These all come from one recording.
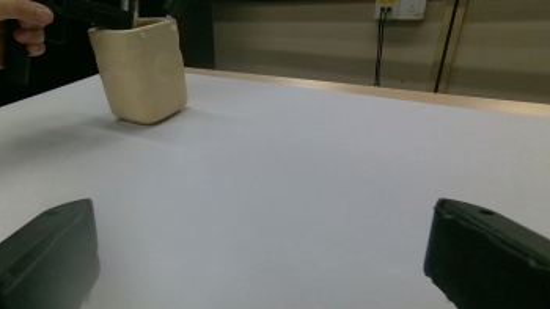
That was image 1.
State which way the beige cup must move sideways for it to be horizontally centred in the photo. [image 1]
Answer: Right
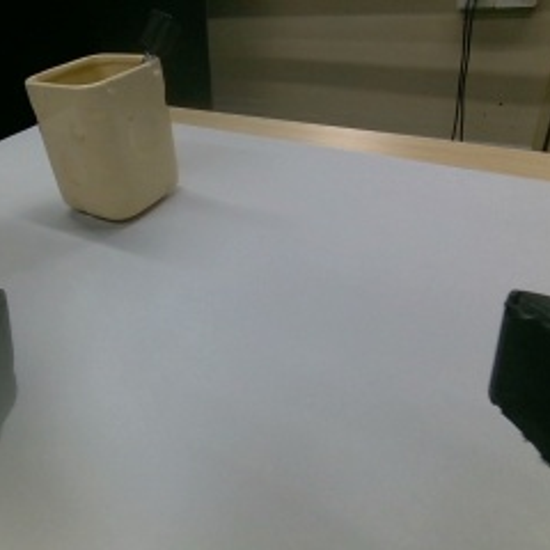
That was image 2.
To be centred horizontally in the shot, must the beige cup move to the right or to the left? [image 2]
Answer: Right
